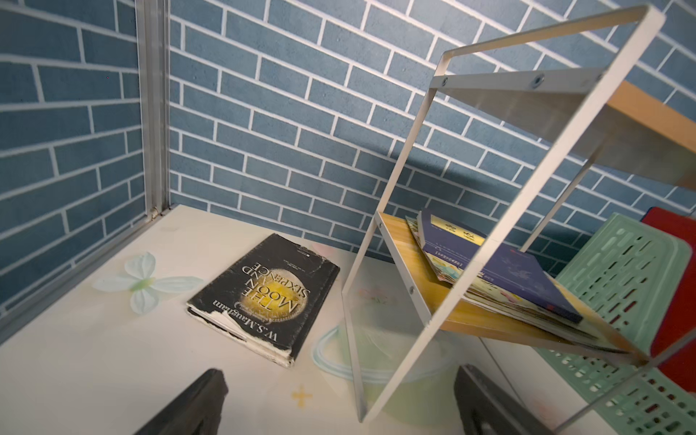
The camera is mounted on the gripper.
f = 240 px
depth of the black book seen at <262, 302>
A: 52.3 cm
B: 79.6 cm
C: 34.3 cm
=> C
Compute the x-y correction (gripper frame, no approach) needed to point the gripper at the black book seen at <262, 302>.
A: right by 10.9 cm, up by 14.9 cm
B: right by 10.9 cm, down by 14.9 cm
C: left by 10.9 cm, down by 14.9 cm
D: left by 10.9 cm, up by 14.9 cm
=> C
